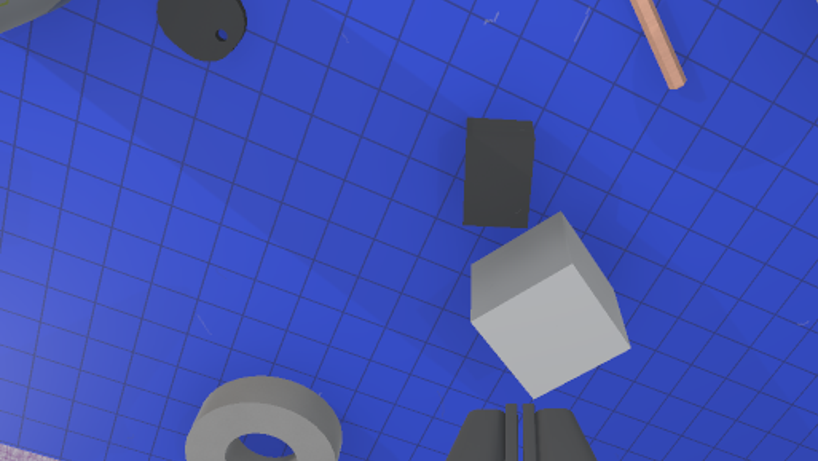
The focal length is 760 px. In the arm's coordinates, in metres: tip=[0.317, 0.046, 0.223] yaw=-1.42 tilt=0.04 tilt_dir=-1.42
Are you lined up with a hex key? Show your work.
Hex key: pixel (646, 10)
Spot straight below the gripper: (494, 59)
Offset right in the image ≈ 0.052 m
Offset up in the image ≈ 0.015 m
Image right, in the arm's axes = (cos(yaw), sin(yaw)) = (cos(-1.42), sin(-1.42)) = (0.150, -0.989)
Image up, in the arm's axes = (-sin(yaw), cos(yaw)) = (0.989, 0.150)
Move = offset right · image right + offset up · image up = 0.052 · (0.150, -0.989) + 0.015 · (0.989, 0.150) = (0.023, -0.049) m
Target = tip + move = (0.317, 0.046) + (0.023, -0.049) = (0.340, -0.003) m
Distance to move = √(0.023² + (-0.049)²) = 0.054 m
Lined up (within 0.02 m)? 0.054 ≥ 0.02, so no
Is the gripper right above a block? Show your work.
Block: pixel (498, 173)
Spot straight below the gripper: (494, 59)
Offset right in the image ≈ 0.000 m
Offset up in the image ≈ -0.035 m
Image right, in the arm's axes = (cos(yaw), sin(yaw)) = (cos(-1.42), sin(-1.42)) = (0.150, -0.989)
Image up, in the arm's axes = (-sin(yaw), cos(yaw)) = (0.989, 0.150)
Move = offset right · image right + offset up · image up = 0.000 · (0.150, -0.989) + (-0.035) · (0.989, 0.150) = (-0.035, -0.005) m
Target = tip + move = (0.317, 0.046) + (-0.035, -0.005) = (0.282, 0.041) m
Distance to move = √((-0.035)² + (-0.005)²) = 0.035 m
Lined up (within 0.02 m)? 0.035 ≥ 0.02, so no
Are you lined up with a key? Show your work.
Key: pixel (190, 5)
Spot straight below the gripper: (494, 59)
Offset right in the image ≈ -0.101 m
Offset up in the image ≈ 0.021 m
Image right, in the arm's axes = (cos(yaw), sin(yaw)) = (cos(-1.42), sin(-1.42)) = (0.150, -0.989)
Image up, in the arm's axes = (-sin(yaw), cos(yaw)) = (0.989, 0.150)
Move = offset right · image right + offset up · image up = -0.101 · (0.150, -0.989) + 0.021 · (0.989, 0.150) = (0.006, 0.103) m
Target = tip + move = (0.317, 0.046) + (0.006, 0.103) = (0.323, 0.149) m
Distance to move = √(0.006² + 0.103²) = 0.103 m
Lined up (within 0.02 m)? 0.103 ≥ 0.02, so no
